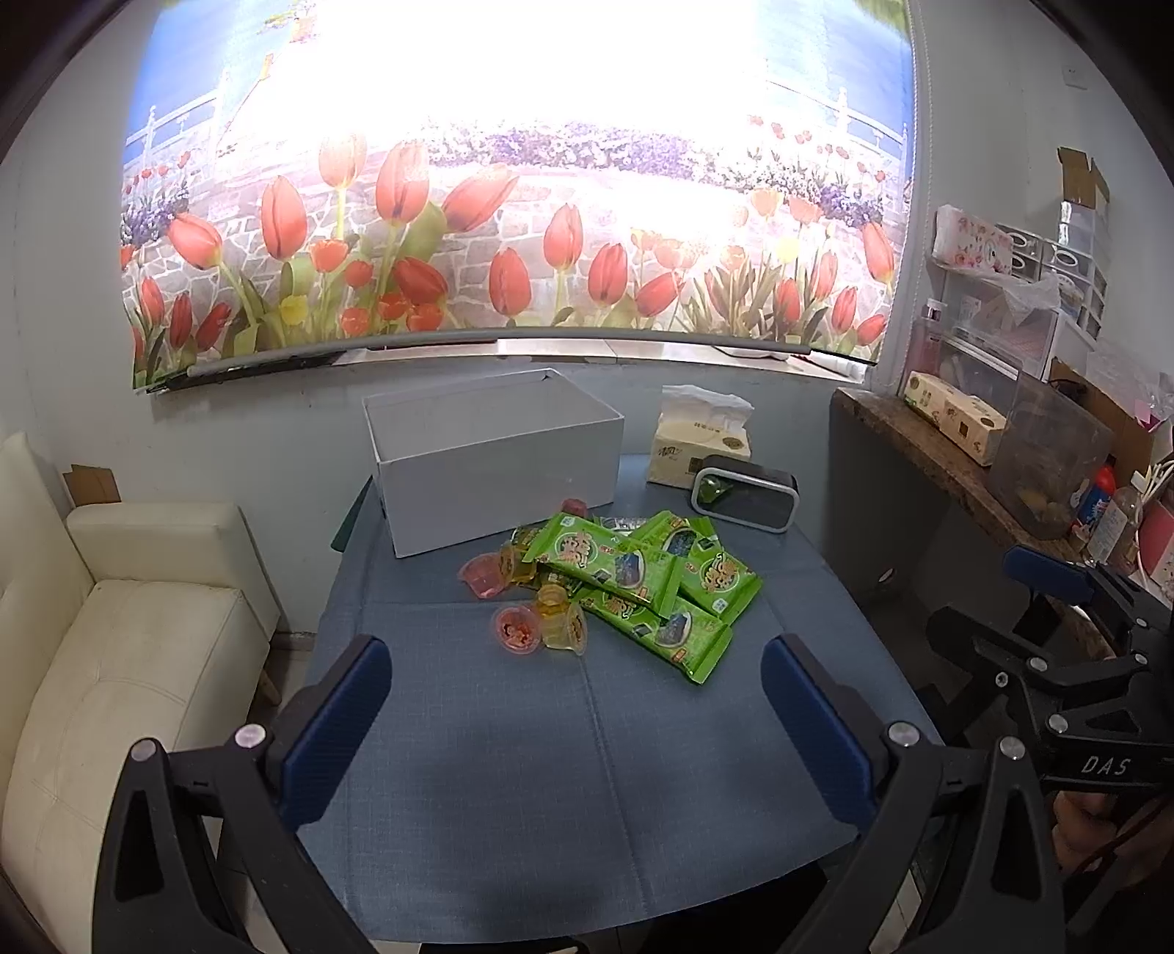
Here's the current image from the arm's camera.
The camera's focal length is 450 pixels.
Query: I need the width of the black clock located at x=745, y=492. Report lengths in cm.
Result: 8.2 centimetres
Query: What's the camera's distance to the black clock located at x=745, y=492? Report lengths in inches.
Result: 21.5 inches
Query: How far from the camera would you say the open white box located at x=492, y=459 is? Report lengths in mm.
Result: 464 millimetres
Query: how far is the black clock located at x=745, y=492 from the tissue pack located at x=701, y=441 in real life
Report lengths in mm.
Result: 95 millimetres
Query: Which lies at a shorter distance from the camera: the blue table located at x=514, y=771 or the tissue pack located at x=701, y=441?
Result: The blue table
